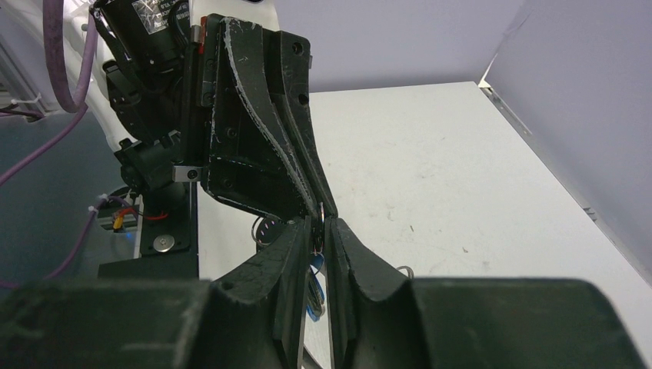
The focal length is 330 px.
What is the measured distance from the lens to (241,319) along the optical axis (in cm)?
4.5

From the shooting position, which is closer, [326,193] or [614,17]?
[326,193]

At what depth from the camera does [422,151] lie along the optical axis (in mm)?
692

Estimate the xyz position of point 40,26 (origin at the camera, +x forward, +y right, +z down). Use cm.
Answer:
(36.3, -31.2, -17.3)

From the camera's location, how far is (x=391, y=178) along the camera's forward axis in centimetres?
63.5

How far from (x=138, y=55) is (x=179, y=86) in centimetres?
3.4

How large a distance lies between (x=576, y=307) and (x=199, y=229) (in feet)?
1.784

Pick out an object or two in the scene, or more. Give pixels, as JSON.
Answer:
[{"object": "blue tag", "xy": [312, 295]}]

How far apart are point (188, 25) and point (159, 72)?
4.3 centimetres

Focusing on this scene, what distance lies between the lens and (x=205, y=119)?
0.644 ft

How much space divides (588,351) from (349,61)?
0.794 m

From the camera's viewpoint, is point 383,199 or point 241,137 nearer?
point 241,137

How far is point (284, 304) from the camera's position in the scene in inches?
3.12

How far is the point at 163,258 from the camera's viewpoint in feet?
1.591

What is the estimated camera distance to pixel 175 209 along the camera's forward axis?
0.529 meters

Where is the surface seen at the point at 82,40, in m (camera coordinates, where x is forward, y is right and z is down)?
(0.305, -0.224, -0.133)

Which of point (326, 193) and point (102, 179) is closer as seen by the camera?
point (326, 193)

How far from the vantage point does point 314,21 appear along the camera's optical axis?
67.2 centimetres
